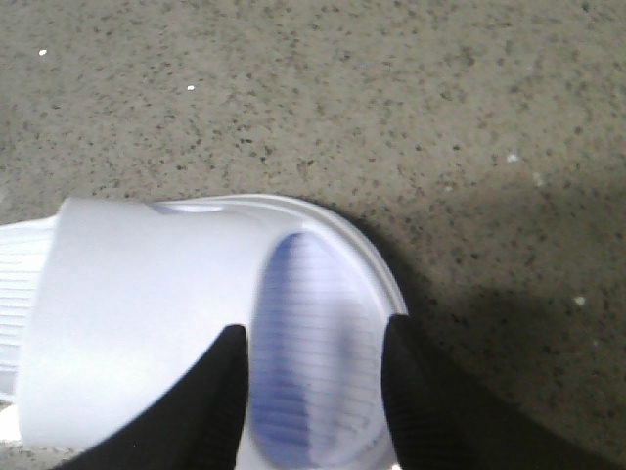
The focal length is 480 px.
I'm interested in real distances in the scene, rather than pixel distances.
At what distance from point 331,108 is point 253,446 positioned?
0.133 m

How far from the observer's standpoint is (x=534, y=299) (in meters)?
0.158

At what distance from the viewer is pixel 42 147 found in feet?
0.886

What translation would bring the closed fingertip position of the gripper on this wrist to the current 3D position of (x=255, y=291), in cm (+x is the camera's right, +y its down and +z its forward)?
(-2.0, -1.1, 3.6)

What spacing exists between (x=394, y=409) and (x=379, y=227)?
0.290 ft

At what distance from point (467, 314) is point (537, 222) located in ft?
0.128

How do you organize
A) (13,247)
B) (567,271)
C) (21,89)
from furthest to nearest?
(21,89) → (13,247) → (567,271)

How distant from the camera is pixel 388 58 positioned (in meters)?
0.200

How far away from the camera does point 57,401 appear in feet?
0.496

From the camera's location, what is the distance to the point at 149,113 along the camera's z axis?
0.245 m

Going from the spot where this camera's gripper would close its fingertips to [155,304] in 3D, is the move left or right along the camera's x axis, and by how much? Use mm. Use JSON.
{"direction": "left", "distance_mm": 53}

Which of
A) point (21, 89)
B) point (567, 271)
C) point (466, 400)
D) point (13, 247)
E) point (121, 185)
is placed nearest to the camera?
point (466, 400)

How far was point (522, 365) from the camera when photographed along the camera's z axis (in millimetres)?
155

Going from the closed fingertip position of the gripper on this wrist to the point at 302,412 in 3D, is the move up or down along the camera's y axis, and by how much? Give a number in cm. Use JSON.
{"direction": "down", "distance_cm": 2.9}

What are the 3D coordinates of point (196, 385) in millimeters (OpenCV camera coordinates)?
(-21, 28, 85)

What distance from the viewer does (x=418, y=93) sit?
19.1 cm

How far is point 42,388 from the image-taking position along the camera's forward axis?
0.151 metres

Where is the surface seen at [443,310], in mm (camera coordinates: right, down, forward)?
(44, 30, 168)

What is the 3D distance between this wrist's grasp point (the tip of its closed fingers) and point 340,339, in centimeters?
4.2

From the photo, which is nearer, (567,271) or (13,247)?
(567,271)

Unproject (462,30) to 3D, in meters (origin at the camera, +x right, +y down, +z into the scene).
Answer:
(0.057, -0.076, 0.190)

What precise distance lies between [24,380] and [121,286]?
4.0 centimetres

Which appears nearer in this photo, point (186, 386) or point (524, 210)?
point (186, 386)

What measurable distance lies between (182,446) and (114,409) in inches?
3.85

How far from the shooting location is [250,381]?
0.155 metres

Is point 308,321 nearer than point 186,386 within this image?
No

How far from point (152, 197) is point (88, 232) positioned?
0.210 feet
